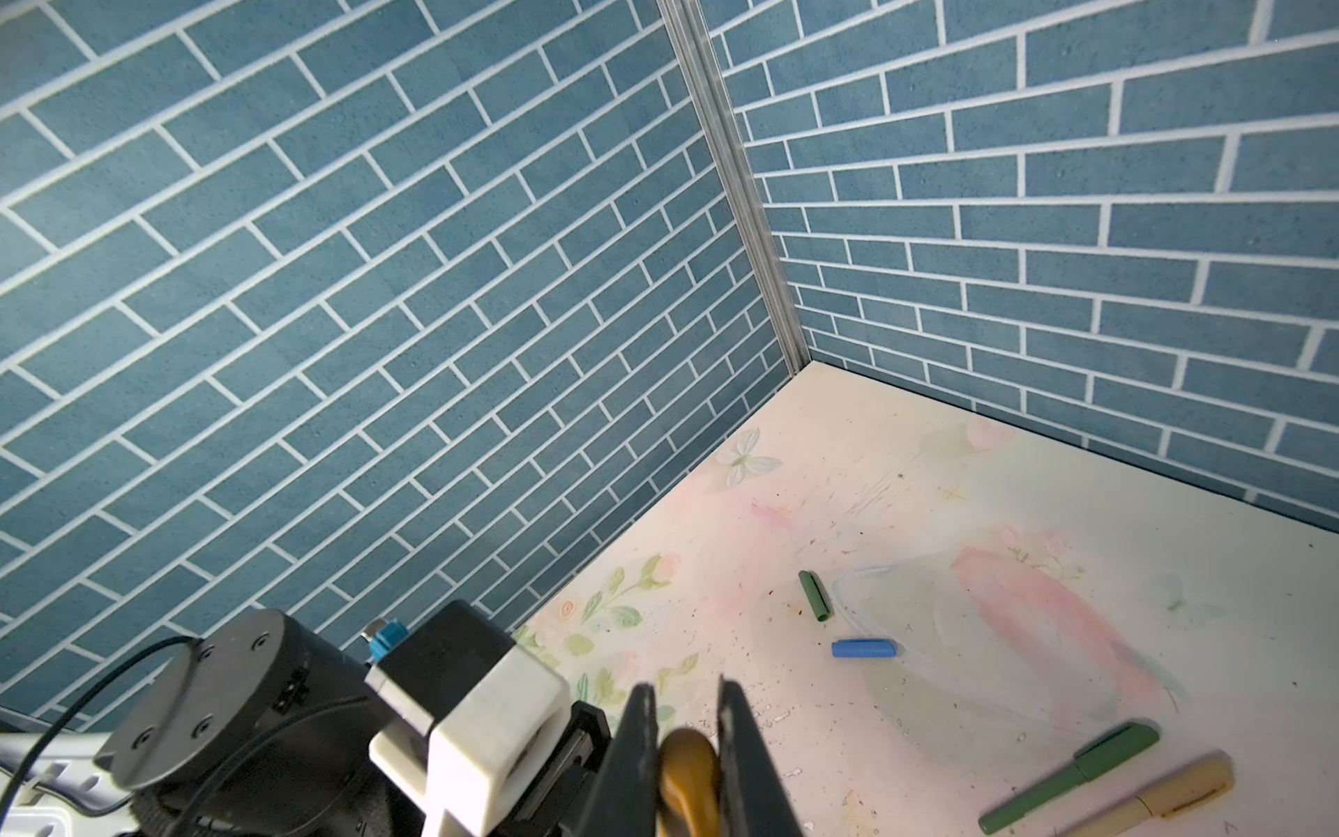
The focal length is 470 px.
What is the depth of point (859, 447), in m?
0.646
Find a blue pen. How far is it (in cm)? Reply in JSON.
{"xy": [862, 649], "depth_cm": 45.9}
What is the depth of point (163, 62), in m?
0.397
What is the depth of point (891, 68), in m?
0.437
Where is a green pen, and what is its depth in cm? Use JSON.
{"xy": [1132, 736], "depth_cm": 34.0}
